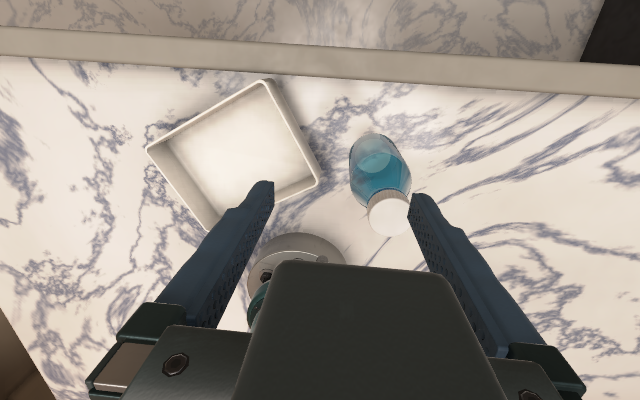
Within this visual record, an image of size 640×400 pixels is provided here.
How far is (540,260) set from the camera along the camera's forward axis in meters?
0.399

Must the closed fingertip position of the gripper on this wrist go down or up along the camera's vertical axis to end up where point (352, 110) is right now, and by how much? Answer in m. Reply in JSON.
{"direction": "up", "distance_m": 0.106}

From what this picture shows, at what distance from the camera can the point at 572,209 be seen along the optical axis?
362mm

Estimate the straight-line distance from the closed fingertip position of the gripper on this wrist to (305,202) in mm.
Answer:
224

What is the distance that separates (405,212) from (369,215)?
0.026m

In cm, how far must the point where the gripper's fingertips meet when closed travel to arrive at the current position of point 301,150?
15.7

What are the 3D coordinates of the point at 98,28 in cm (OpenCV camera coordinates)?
(-81.1, -62.8, 102.1)

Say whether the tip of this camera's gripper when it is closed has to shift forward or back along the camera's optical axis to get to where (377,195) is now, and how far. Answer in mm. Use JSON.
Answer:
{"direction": "forward", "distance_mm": 47}

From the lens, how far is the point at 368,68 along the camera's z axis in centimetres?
28.8

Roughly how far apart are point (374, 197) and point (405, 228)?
33 mm

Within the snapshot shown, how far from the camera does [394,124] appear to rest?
334 mm

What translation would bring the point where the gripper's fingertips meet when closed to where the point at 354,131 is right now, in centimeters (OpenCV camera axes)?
(2.9, -8.4, 17.3)

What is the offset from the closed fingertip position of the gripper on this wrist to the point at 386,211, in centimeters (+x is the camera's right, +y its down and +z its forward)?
(3.7, 0.9, 3.9)

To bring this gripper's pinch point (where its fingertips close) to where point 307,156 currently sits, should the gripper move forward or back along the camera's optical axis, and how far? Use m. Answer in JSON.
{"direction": "forward", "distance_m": 0.153}

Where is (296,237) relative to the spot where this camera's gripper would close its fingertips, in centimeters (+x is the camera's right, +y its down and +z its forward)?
(-4.6, 5.4, 23.0)

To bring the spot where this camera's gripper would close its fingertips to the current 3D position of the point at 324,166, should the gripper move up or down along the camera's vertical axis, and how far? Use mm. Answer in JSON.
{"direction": "up", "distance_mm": 43}

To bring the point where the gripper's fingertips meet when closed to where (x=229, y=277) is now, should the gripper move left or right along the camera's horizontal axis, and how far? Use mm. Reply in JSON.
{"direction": "left", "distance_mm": 46}

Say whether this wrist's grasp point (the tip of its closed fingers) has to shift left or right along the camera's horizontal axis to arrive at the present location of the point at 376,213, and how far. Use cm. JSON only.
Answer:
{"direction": "right", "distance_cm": 2.9}

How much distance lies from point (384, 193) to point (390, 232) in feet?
0.100

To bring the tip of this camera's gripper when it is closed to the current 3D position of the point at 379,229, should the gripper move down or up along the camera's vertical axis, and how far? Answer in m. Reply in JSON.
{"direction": "down", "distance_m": 0.023}
